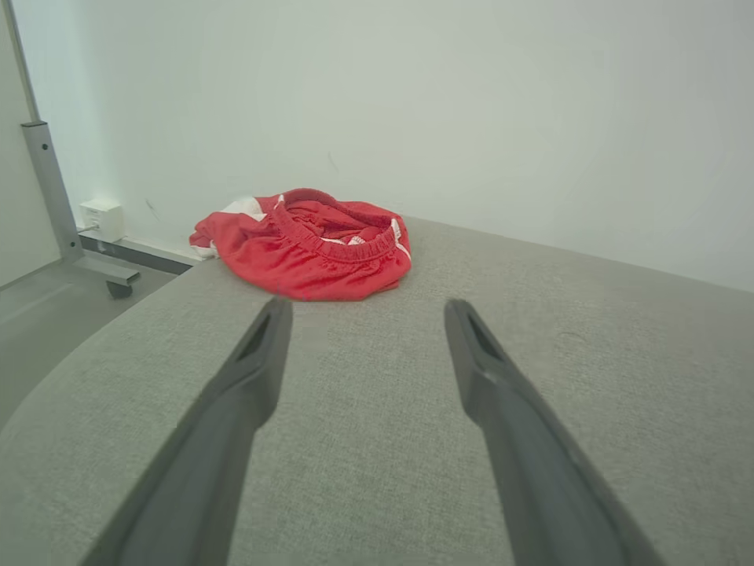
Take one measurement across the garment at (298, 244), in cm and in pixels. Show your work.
True span ≈ 24.4 cm
Endpoints: (192, 244), (408, 244)
Apparent span = 408 - 192 = 216 px
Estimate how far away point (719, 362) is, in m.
0.297
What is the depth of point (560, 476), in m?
0.061
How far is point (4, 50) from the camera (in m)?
0.642
